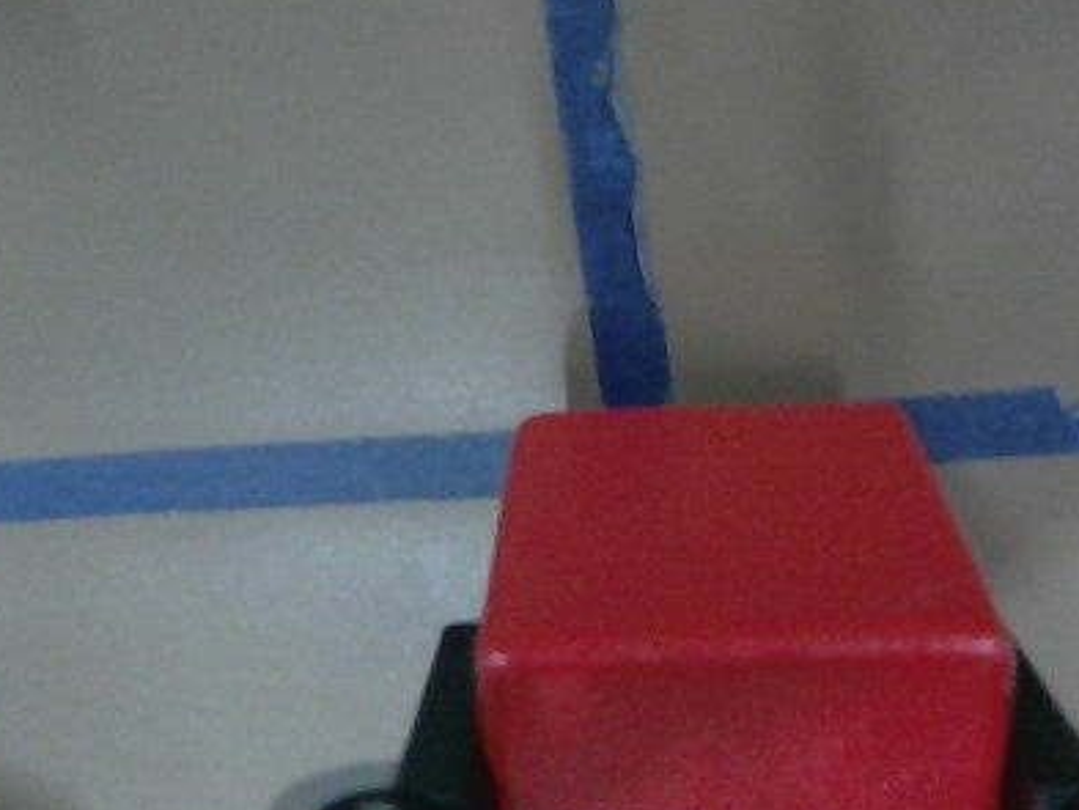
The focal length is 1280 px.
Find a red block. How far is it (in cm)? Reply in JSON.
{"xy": [750, 665], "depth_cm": 11.6}
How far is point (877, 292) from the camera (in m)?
0.163
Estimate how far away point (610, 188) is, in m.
0.163
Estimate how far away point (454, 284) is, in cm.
17.0
